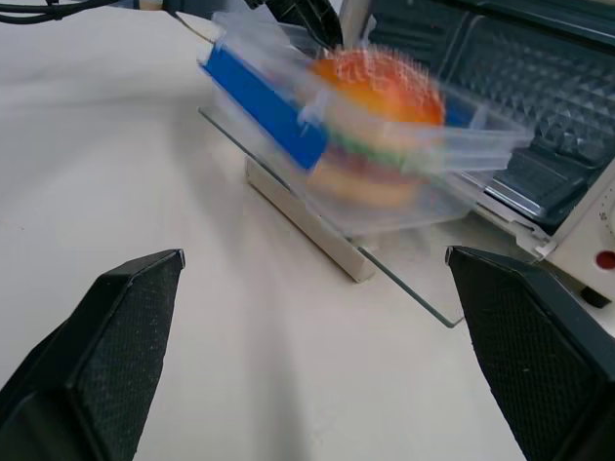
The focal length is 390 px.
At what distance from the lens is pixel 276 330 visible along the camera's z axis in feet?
0.63

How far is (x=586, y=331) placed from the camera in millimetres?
61

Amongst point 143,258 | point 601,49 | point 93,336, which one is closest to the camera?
point 93,336

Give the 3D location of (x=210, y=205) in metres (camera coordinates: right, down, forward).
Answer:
(-0.067, -0.018, 0.264)

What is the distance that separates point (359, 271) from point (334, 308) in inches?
1.25

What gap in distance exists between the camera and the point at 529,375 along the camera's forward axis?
69 mm

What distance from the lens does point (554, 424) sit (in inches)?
2.46

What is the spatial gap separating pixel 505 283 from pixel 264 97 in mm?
181

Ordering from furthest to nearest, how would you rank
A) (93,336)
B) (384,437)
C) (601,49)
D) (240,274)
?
1. (601,49)
2. (240,274)
3. (384,437)
4. (93,336)

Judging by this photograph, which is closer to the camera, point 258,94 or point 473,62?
point 258,94

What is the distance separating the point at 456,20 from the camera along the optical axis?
15.46 inches

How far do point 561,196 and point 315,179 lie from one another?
215 millimetres

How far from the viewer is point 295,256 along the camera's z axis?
0.790 ft

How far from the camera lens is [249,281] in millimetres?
215

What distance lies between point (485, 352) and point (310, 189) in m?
0.16

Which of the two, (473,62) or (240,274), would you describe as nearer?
(240,274)

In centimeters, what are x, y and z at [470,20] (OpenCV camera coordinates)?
(16.5, -21.3, 38.9)

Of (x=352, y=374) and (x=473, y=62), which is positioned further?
(x=473, y=62)

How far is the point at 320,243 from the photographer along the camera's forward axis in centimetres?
25.2

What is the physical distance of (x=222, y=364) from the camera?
6.66 inches

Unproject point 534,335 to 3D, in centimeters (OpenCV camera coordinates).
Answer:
(4.0, 1.9, 6.8)

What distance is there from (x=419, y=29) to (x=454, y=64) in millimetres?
52

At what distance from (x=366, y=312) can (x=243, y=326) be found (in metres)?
0.07
